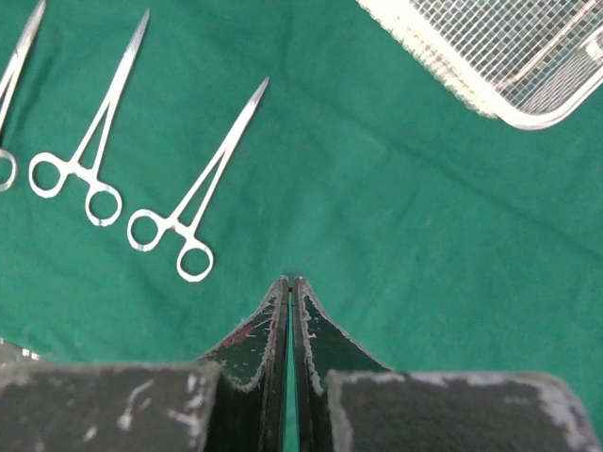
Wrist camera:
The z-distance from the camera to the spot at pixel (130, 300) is 0.333 m.
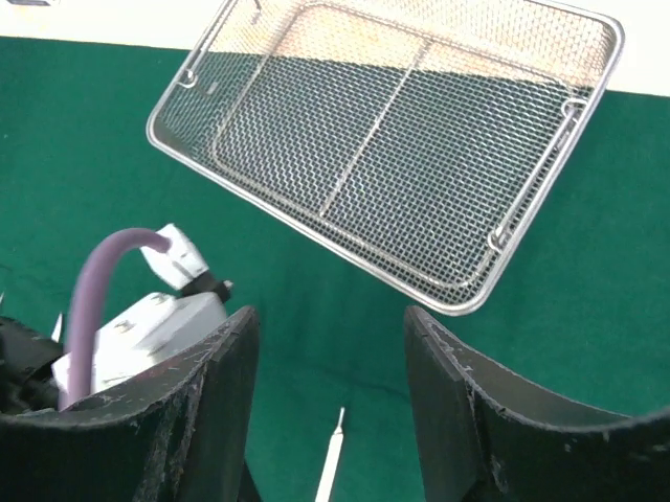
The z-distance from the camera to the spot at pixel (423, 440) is 0.116 m.
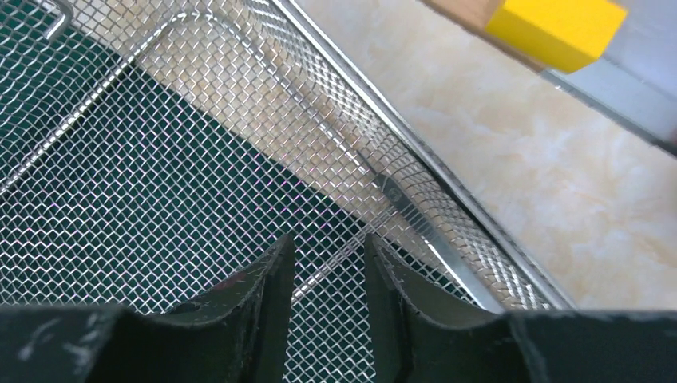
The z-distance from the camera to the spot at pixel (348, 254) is 0.185 m.
